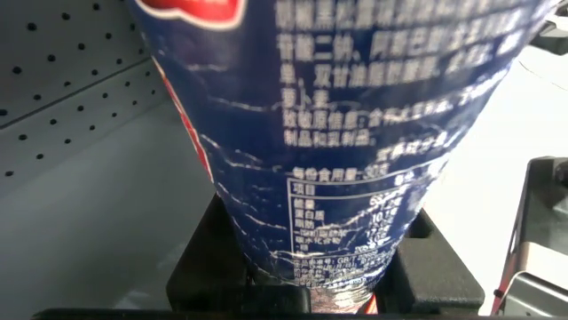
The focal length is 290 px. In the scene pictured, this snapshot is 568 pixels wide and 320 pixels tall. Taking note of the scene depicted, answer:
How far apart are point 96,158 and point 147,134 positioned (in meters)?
0.056

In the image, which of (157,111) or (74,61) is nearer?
(74,61)

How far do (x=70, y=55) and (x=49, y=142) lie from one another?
8.1 cm

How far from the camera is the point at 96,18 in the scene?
0.796ft

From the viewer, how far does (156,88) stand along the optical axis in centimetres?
32.9

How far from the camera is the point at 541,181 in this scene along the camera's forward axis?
1.384 feet

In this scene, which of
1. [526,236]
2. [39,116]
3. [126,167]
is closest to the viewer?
[39,116]

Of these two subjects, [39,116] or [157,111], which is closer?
[39,116]

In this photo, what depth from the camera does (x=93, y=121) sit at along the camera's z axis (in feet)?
0.936

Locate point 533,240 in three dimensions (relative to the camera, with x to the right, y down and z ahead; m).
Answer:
(0.319, 0.096, 0.368)

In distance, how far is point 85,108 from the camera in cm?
27.2

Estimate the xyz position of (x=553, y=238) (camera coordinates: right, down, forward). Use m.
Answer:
(0.335, 0.091, 0.360)

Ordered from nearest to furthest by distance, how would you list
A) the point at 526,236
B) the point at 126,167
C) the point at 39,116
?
the point at 39,116
the point at 126,167
the point at 526,236

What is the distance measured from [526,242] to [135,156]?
1.587 feet

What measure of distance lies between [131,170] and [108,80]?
0.091 metres

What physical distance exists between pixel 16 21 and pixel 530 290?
1.807ft

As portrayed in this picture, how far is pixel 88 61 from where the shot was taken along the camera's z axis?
10.01 inches

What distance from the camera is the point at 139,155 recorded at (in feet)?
1.023

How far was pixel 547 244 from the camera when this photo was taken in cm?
35.8

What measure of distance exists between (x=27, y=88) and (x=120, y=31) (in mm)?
89

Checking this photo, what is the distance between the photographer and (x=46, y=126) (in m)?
0.251

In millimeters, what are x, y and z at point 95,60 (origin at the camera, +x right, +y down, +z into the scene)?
(-168, -93, 259)

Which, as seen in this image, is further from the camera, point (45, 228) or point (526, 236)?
point (526, 236)
